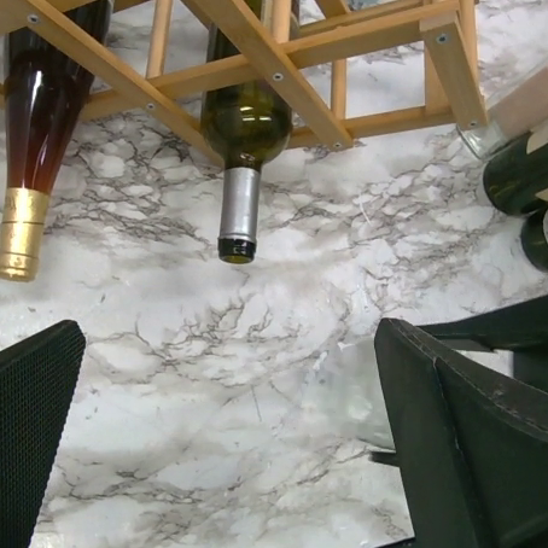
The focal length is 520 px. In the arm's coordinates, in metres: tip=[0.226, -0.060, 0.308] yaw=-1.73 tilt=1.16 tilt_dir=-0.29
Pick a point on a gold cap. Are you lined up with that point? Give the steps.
Gold cap: pixel (21, 232)
Where the gripper would land if it went straight down: (140, 381)
Error right in the picture ≈ -0.091 m
Error up in the picture ≈ 0.097 m
Picture right, in the arm's axes = (cos(yaw), sin(yaw)) = (cos(-1.73), sin(-1.73)) = (-0.159, -0.987)
Picture up, in the arm's axes = (-sin(yaw), cos(yaw)) = (0.987, -0.159)
Move = error right × picture right + error up × picture up = -0.091 × (-0.159, -0.987) + 0.097 × (0.987, -0.159) = (0.110, 0.074) m
Target = tip + move = (0.226, -0.060) + (0.110, 0.074) = (0.336, 0.014) m
Distance to move = √(0.110² + 0.074²) = 0.133 m
Lined up (within 0.02 m)? 0.133 ≥ 0.02, so no
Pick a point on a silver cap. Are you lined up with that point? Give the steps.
Silver cap: pixel (240, 203)
Where the gripper would land if it went straight down: (140, 381)
Error right in the picture ≈ 0.059 m
Error up in the picture ≈ 0.125 m
Picture right, in the arm's axes = (cos(yaw), sin(yaw)) = (cos(-1.73), sin(-1.73)) = (-0.159, -0.987)
Picture up, in the arm's axes = (-sin(yaw), cos(yaw)) = (0.987, -0.159)
Move = error right × picture right + error up × picture up = 0.059 × (-0.159, -0.987) + 0.125 × (0.987, -0.159) = (0.114, -0.078) m
Target = tip + move = (0.226, -0.060) + (0.114, -0.078) = (0.340, -0.138) m
Distance to move = √(0.114² + (-0.078)²) = 0.138 m
Lined up (within 0.02 m)? 0.138 ≥ 0.02, so no
